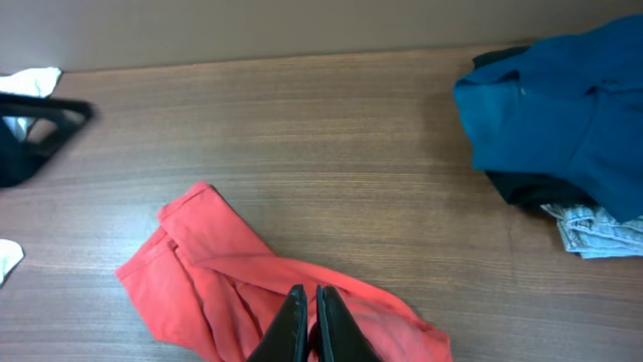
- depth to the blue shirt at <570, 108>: 34.3 cm.
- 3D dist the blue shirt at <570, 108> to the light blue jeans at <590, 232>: 13.7 cm.
